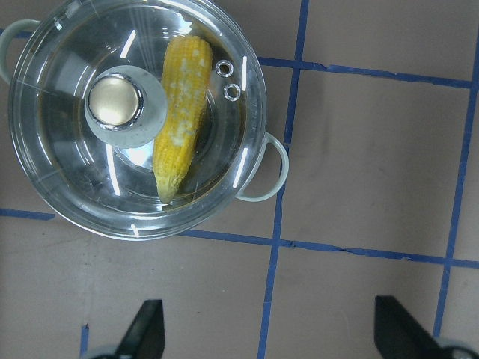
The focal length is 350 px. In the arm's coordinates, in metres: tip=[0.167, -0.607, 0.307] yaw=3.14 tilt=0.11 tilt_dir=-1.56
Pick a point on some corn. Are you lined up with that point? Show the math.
Corn: at (187, 66)
Going straight down, the gripper lands at: (251, 222)
Error right in the image ≈ -0.065 m
Error up in the image ≈ 0.176 m
Image right, in the arm's axes = (cos(yaw), sin(yaw)) = (cos(3.14), sin(3.14)) = (-1.000, 0.002)
Image up, in the arm's axes = (-sin(yaw), cos(yaw)) = (-0.002, -1.000)
Move = error right × image right + error up × image up = -0.065 × (-1.000, 0.002) + 0.176 × (-0.002, -1.000) = (0.065, -0.176) m
Target = tip + move = (0.167, -0.607) + (0.065, -0.176) = (0.232, -0.783) m
Length of the move = √(0.065² + (-0.176)²) = 0.188 m
Lined up (within 0.02 m)? 0.188 ≥ 0.02, so no
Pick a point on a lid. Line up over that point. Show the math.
Lid: at (88, 104)
Going straight down, the gripper lands at: (251, 222)
Error right in the image ≈ -0.129 m
Error up in the image ≈ 0.119 m
Image right, in the arm's axes = (cos(yaw), sin(yaw)) = (cos(3.14), sin(3.14)) = (-1.000, 0.002)
Image up, in the arm's axes = (-sin(yaw), cos(yaw)) = (-0.002, -1.000)
Move = error right × image right + error up × image up = -0.129 × (-1.000, 0.002) + 0.119 × (-0.002, -1.000) = (0.129, -0.119) m
Target = tip + move = (0.167, -0.607) + (0.129, -0.119) = (0.296, -0.726) m
Length of the move = √(0.129² + (-0.119)²) = 0.176 m
Lined up to begin with (within 0.02 m)? 0.176 ≥ 0.02, so no
